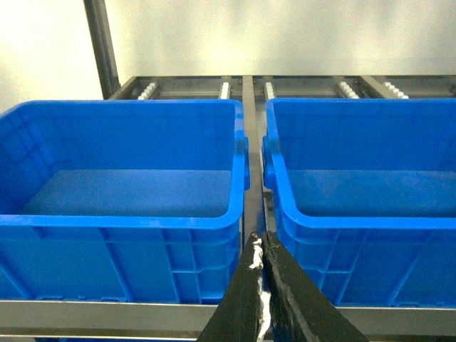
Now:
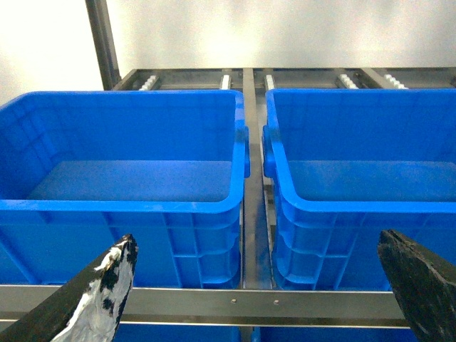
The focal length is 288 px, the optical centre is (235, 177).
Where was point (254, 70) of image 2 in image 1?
[253, 77]
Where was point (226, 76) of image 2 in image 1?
[226, 84]
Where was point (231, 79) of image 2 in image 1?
[231, 86]
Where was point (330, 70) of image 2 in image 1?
[330, 77]
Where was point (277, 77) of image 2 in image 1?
[277, 84]
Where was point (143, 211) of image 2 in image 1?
[140, 227]
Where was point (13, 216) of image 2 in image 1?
[7, 231]
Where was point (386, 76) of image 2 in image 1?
[385, 84]
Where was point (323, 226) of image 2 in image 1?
[324, 243]
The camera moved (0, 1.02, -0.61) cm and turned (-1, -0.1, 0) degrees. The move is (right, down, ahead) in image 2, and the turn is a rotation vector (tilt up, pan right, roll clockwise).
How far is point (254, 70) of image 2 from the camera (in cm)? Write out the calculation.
Same point in image 1: (253, 77)
Lens distortion: small
Corrected for the turn = (253, 77) rotated by (1, 0.1, 0) degrees = (254, 71)
Disparity in y = 71 - 70 = 1 px, too small to triangulate
Depth ≈ 112.3 cm
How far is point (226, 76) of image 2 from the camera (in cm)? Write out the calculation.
Same point in image 1: (226, 84)
Lens distortion: small
Corrected for the turn = (226, 84) rotated by (1, 0.1, 0) degrees = (226, 78)
Disparity in y = 78 - 76 = 2 px, too small to triangulate
Depth ≈ 108.9 cm
